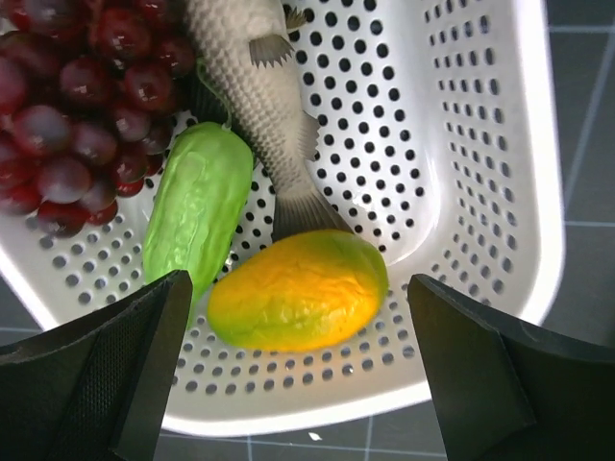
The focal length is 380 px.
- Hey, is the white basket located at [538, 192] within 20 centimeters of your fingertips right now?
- Yes
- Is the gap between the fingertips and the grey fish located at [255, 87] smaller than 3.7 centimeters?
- No
